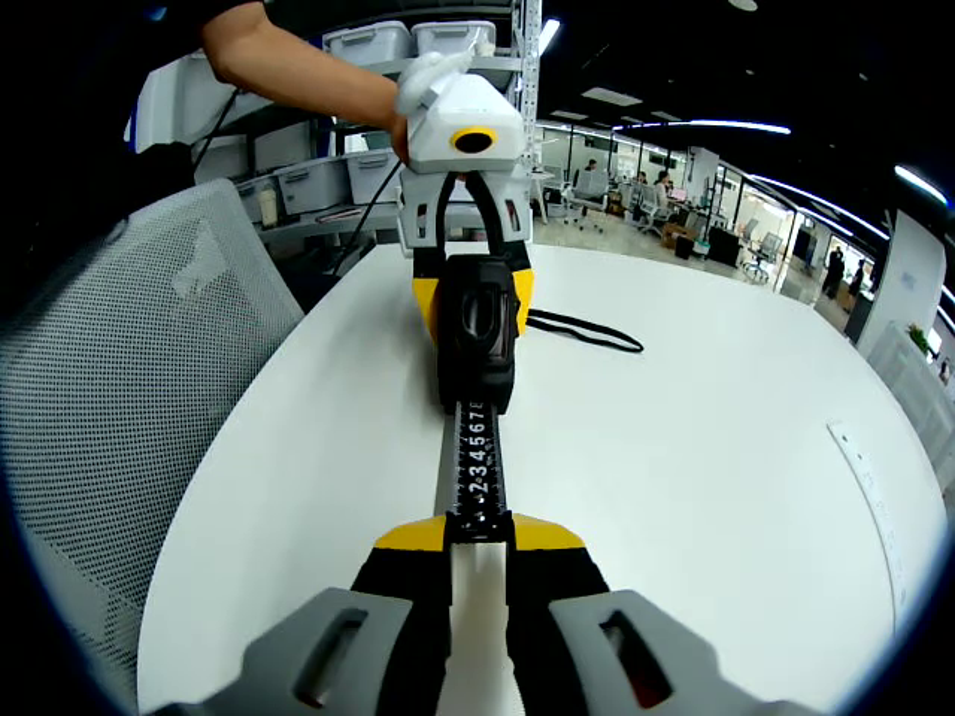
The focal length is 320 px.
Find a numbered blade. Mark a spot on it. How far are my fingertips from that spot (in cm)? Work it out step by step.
Where the fingertips would meet: pixel (492, 512), depth ≈ 12.5 cm
Numbered blade: pixel (479, 491), depth ≈ 13.0 cm
Forward = object depth − fingertip depth = 13.0 − 12.5 = 0.5 cm
Right of the fingertips ≈ -0.5 cm
Down from the fingertips ≈ -0.8 cm
Distance = √(forward² + right² + down²) = √(0.5² + (-0.5)² + (-0.8)²) = 1.1 cm
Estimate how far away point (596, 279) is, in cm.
40.4
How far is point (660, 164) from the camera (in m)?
4.348
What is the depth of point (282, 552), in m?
0.115
